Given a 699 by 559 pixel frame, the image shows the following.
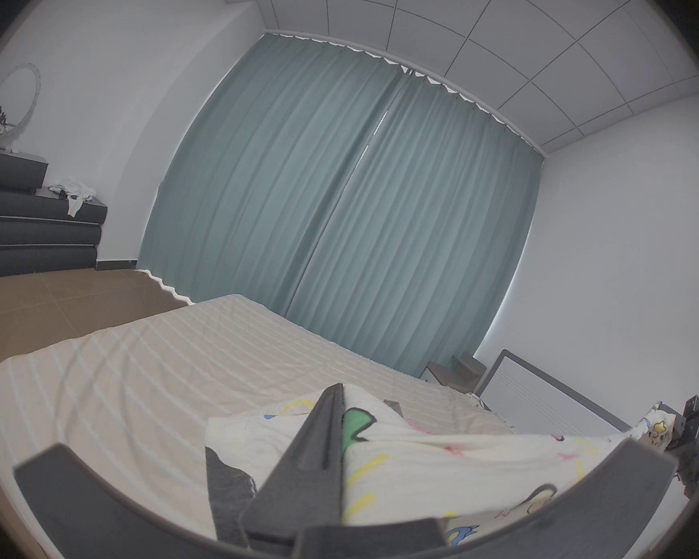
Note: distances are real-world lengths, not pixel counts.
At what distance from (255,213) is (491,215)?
197.1 centimetres

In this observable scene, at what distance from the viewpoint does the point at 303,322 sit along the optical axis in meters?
1.559

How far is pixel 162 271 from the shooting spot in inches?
59.08

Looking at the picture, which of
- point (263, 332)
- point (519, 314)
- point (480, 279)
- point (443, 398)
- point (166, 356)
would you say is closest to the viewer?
point (166, 356)

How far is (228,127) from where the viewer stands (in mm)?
1395

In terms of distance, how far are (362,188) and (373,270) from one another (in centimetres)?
62.5

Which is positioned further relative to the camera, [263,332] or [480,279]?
[480,279]

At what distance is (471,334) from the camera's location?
1649 millimetres

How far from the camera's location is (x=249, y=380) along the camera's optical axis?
62.2cm

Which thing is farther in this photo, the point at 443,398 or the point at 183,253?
the point at 183,253

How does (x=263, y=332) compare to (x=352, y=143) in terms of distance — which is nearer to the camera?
(x=263, y=332)

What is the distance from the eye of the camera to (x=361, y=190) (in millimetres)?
1486

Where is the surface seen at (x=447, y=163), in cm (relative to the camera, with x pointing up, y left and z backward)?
(96.7, -82.3, -148.6)

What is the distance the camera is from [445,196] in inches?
59.43

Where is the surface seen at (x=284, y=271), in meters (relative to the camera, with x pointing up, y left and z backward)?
(0.064, 0.498, -1.524)

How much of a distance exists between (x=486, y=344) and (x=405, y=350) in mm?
749

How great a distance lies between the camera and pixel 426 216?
1519 millimetres

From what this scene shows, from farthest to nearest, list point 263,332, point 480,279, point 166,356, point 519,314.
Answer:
point 480,279, point 519,314, point 263,332, point 166,356

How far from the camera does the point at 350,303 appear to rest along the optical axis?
1.557 meters

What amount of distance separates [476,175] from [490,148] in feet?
1.261

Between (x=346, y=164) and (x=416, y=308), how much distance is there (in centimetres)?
125.0

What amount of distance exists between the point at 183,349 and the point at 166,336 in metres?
0.090

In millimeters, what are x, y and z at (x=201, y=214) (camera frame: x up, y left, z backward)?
(557, 1250, -1467)
